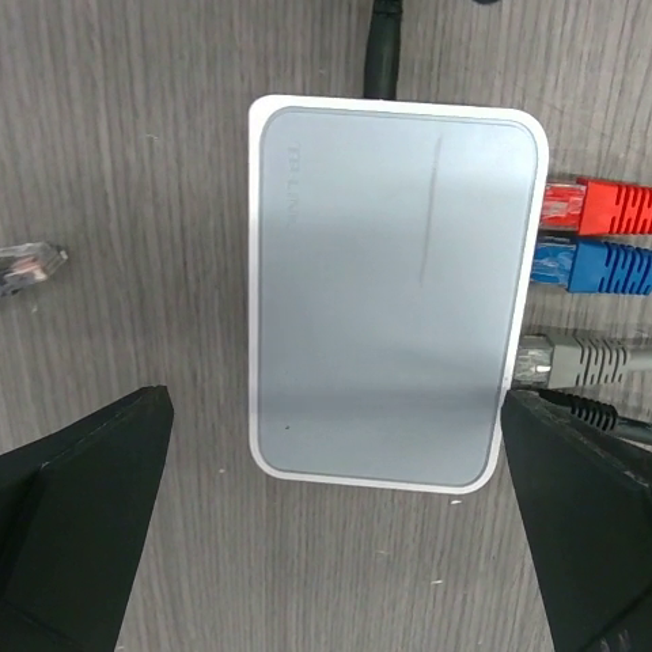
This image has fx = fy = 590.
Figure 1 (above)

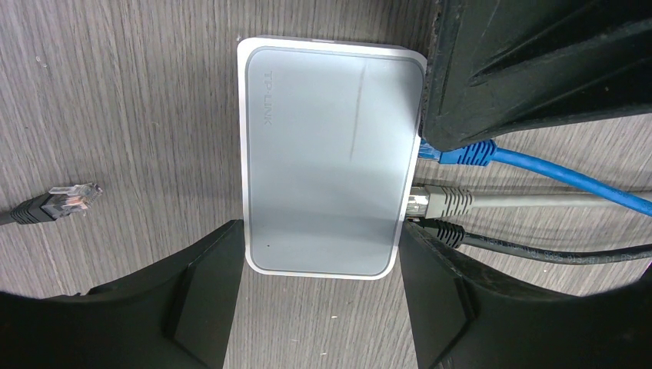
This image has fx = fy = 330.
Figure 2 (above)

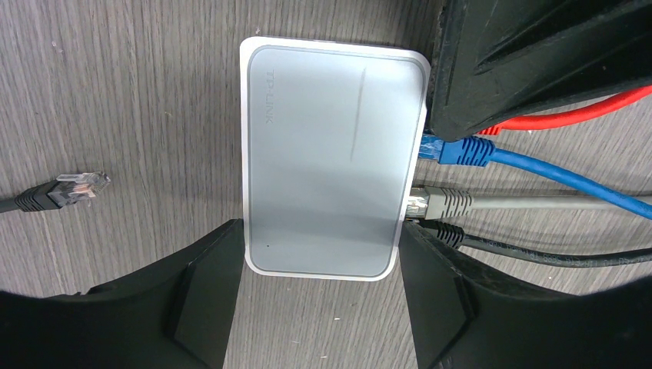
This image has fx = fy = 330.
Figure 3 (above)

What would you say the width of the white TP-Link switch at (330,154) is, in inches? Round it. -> 3
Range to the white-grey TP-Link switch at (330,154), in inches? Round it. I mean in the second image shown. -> 5
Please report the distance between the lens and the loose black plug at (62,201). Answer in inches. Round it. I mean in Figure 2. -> 6
